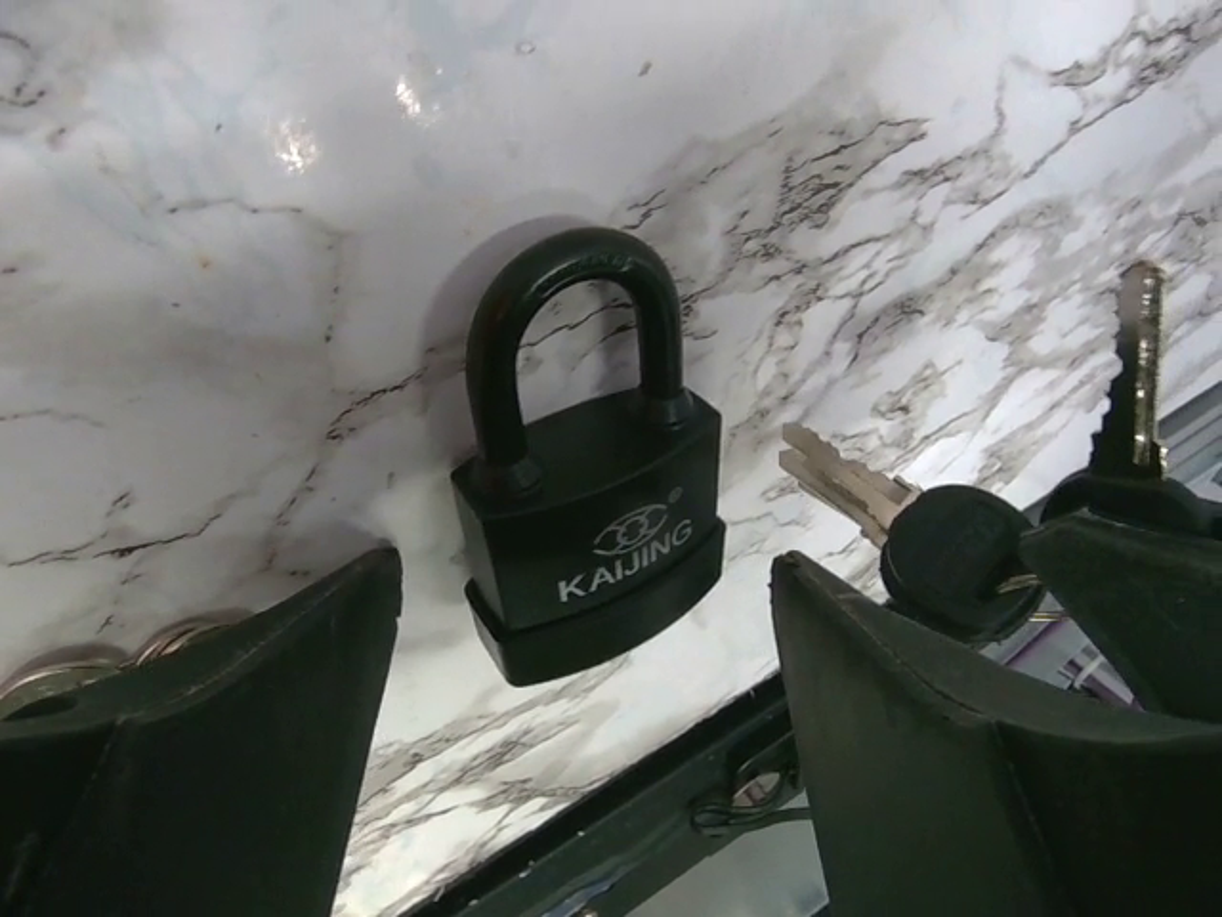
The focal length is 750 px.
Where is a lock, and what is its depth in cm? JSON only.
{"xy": [587, 501], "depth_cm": 13.3}
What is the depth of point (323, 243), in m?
0.11
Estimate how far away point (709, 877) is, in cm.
42.6
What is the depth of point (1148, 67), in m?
0.19
